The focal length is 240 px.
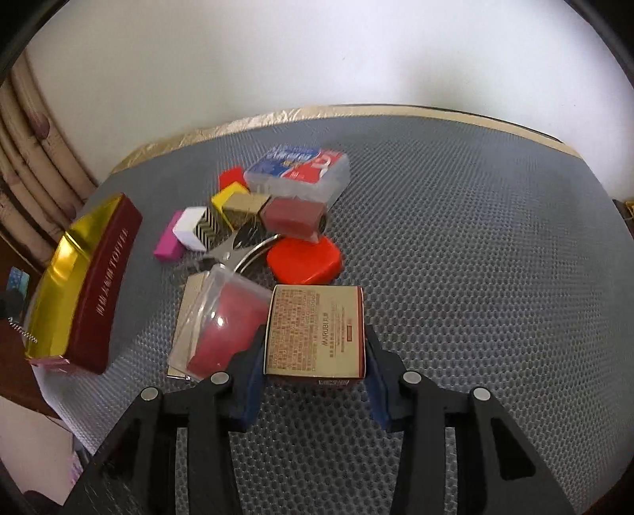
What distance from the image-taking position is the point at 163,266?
21.6cm

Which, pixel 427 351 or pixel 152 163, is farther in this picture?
pixel 152 163

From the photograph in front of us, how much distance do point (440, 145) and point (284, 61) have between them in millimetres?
317

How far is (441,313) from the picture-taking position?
15.1cm

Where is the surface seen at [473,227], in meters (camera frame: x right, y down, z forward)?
(0.141, -0.036, 0.185)

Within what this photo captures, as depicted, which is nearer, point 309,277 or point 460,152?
point 309,277

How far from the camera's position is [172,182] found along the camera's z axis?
31.5 cm

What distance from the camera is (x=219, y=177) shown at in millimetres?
260

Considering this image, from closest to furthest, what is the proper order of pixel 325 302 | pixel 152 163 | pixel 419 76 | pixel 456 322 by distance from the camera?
pixel 325 302 < pixel 456 322 < pixel 419 76 < pixel 152 163

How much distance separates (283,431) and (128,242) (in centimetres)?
28.2

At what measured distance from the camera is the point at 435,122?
0.30m

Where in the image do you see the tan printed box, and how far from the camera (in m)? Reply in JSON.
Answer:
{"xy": [317, 330], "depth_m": 0.098}

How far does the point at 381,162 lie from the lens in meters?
0.25

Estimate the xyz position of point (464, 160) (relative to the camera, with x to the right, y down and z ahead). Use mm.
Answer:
(179, -130, 237)

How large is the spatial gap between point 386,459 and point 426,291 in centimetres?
11.7

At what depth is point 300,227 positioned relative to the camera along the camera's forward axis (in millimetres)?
169

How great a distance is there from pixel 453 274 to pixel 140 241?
0.34 meters

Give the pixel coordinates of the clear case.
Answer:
(222, 321)

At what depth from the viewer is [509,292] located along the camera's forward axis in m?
0.15
